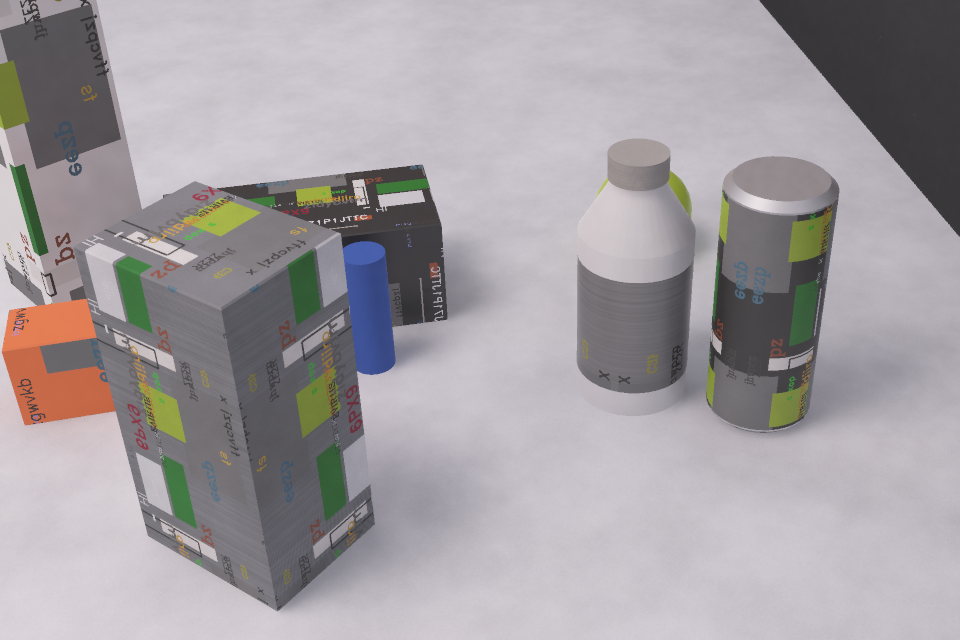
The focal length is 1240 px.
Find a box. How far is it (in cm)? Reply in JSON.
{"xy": [234, 385], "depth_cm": 47.5}
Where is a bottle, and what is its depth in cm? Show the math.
Position in the image: (634, 285)
Opposite edges: (629, 415), (640, 138)
Apparent size = sqrt((640 - 629)**2 + (415 - 138)**2) = 277 px
Real size ~ 14.5 cm
Distance = focal length * real size / apparent size = 1240 * 14.5 / 277 = 64.9 cm
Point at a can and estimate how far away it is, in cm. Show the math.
Position in the image: (769, 291)
Opposite edges: (750, 431), (784, 157)
Apparent size = sqrt((784 - 750)**2 + (431 - 157)**2) = 276 px
Real size ~ 13.9 cm
Distance = focal length * real size / apparent size = 1240 * 13.9 / 276 = 62.4 cm
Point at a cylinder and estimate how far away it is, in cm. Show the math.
Position in the image: (369, 307)
Opposite edges: (362, 241), (377, 373)
Apparent size = sqrt((377 - 362)**2 + (373 - 241)**2) = 133 px
Real size ~ 7.5 cm
Distance = focal length * real size / apparent size = 1240 * 7.5 / 133 = 69.9 cm
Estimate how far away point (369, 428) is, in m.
0.649
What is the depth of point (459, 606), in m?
0.544
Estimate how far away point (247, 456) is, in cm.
49.5
